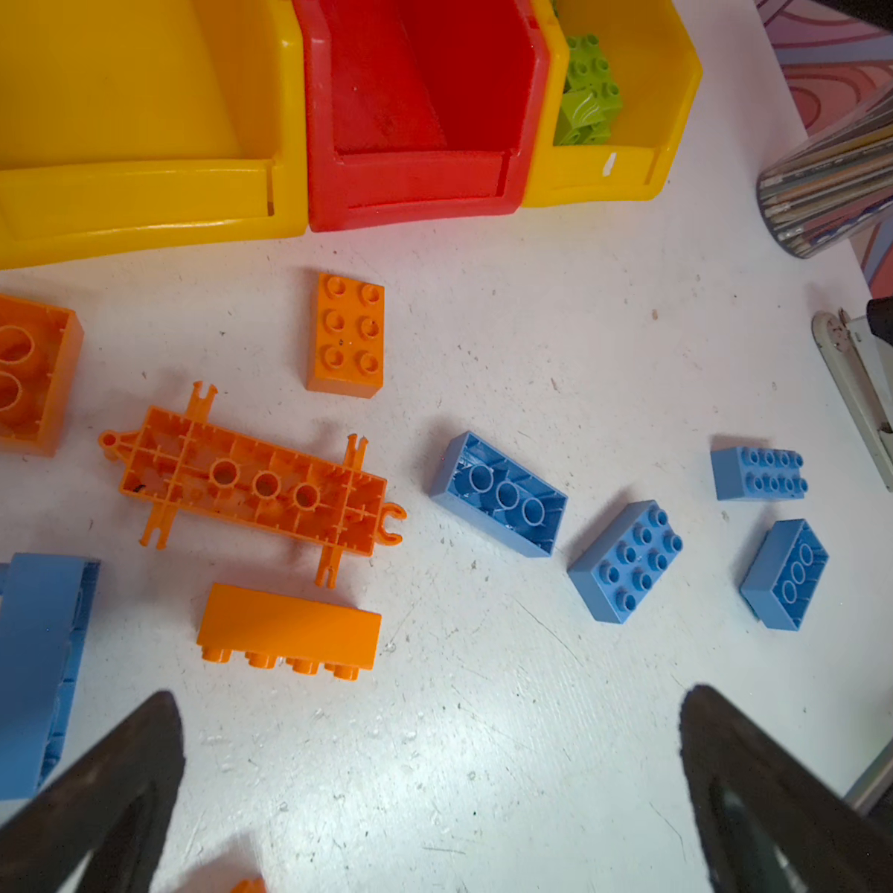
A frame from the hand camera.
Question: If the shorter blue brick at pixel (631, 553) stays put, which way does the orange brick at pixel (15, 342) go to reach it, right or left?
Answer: right

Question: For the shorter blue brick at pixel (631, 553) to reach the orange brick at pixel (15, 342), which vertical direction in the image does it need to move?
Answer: up

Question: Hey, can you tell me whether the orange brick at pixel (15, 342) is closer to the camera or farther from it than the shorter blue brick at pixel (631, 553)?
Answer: closer

